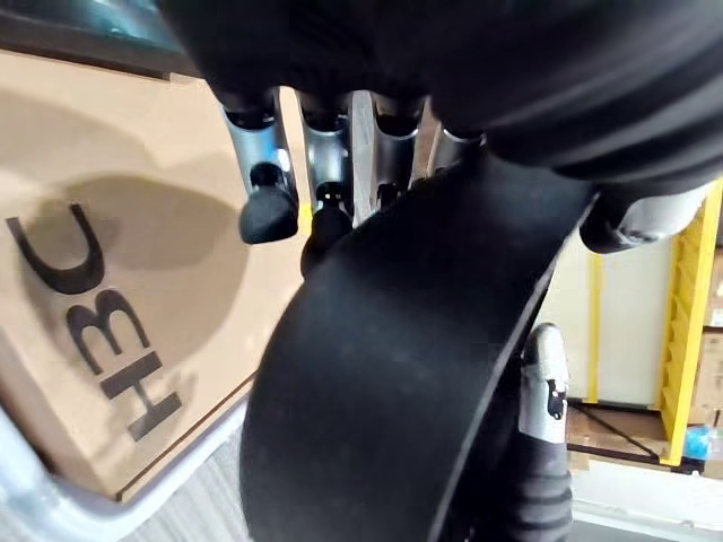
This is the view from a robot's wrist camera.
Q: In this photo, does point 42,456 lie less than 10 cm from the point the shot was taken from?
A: No.
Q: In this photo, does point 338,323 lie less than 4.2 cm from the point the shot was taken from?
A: No.
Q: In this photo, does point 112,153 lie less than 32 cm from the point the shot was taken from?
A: Yes.
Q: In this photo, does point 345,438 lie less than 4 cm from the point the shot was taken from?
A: No.
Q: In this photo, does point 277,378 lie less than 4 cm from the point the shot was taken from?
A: No.
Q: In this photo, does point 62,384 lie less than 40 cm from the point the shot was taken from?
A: Yes.
